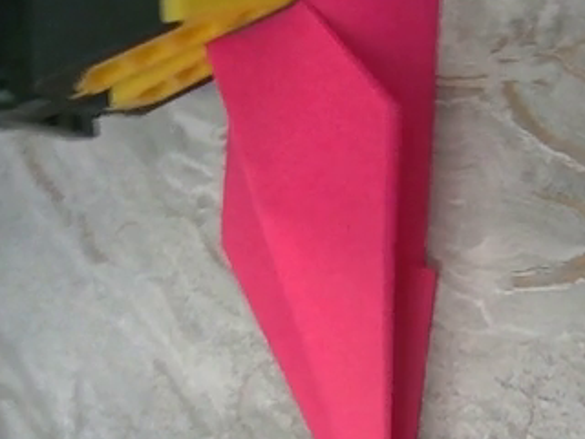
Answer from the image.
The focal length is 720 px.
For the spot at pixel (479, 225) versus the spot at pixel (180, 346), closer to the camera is the spot at pixel (479, 225).
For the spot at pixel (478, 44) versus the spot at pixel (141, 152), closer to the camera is the spot at pixel (478, 44).
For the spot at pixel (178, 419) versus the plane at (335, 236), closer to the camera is the plane at (335, 236).
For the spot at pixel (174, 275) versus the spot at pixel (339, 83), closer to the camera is the spot at pixel (339, 83).
